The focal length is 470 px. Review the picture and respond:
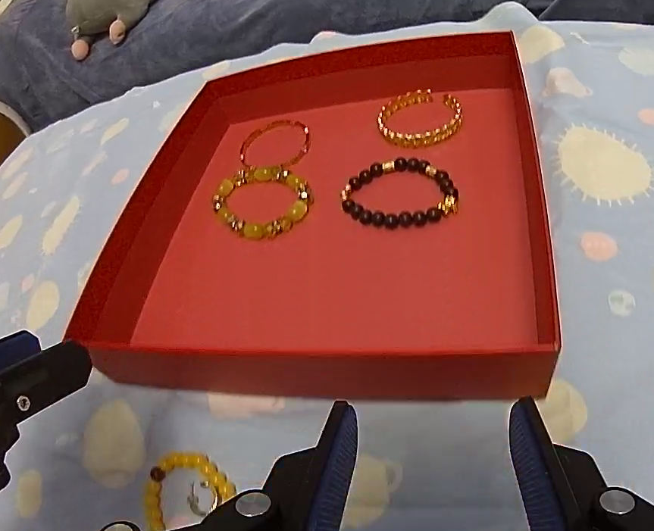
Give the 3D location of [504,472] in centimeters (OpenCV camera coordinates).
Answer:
(6.8, 8.3, 16.4)

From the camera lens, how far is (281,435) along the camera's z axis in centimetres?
20.7

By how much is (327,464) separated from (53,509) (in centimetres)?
24.2

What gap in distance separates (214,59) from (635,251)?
92.0cm

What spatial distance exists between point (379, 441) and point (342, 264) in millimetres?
101

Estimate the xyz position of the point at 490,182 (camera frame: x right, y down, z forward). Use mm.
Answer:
(93, -49, 259)

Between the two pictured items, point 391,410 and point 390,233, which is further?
point 390,233

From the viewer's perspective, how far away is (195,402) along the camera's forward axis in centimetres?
23.3

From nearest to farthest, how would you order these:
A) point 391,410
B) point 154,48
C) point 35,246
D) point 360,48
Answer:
point 391,410 < point 360,48 < point 35,246 < point 154,48

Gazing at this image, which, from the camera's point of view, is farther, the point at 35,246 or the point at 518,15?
the point at 35,246

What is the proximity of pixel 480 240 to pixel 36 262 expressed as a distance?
0.39 metres

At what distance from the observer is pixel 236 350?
0.18 meters

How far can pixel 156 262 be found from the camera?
304 millimetres

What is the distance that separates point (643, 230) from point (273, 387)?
8.05 inches

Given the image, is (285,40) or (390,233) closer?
(390,233)

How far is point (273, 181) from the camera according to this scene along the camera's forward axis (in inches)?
12.69

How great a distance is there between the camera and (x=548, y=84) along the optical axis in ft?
0.94

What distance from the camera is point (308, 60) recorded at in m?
0.33

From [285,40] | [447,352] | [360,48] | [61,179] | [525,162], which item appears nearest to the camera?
[447,352]

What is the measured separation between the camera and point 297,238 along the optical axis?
0.28m

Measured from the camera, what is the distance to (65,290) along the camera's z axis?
337 millimetres

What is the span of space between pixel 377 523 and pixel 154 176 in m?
0.25

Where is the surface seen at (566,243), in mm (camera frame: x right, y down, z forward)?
(120, -13, 217)
